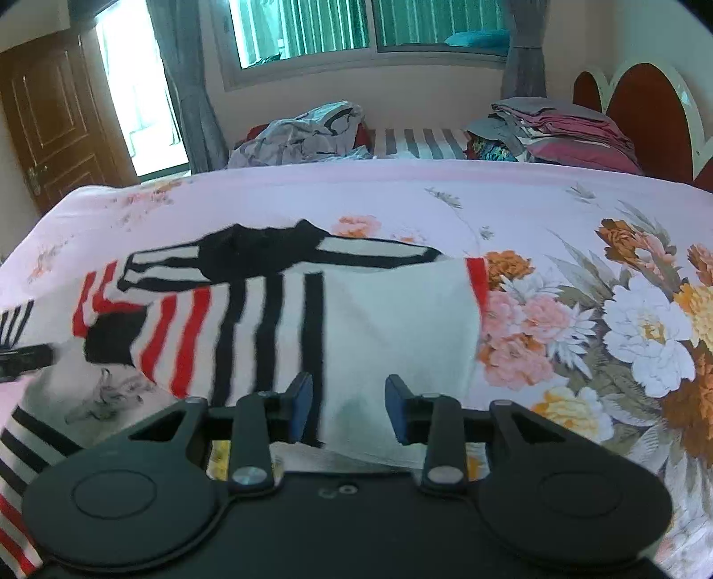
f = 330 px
What distance separates point column 505, row 291 from the camera? Roughly is fine.
28 centimetres.
Let me know the depth of point column 383, row 424. Roughly is fine.
20 centimetres.
Guess how far point column 304, row 339 is from the lens. Roughly is fine.
26 centimetres.
How far is point column 185, row 361 from where the picture was taken? Roughly is fine.
25 centimetres.
